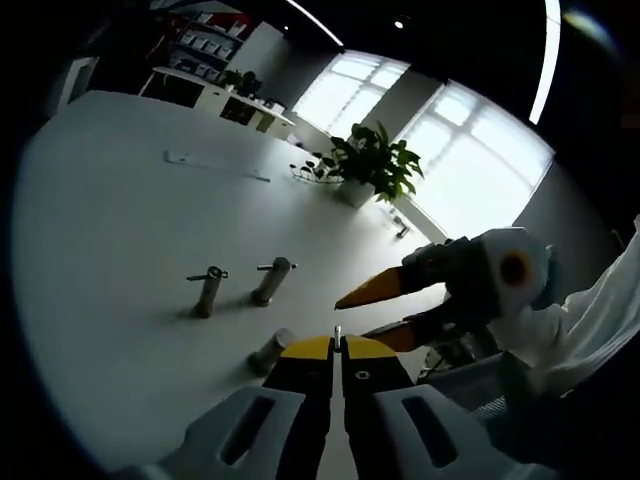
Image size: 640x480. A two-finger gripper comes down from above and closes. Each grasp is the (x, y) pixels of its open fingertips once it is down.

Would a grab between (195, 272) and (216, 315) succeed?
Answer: Yes

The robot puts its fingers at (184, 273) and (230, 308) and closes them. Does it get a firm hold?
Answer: Yes

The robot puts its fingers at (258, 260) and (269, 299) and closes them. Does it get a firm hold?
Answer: Yes

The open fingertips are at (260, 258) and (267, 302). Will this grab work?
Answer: Yes

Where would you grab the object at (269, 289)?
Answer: [[250, 266], [288, 297]]

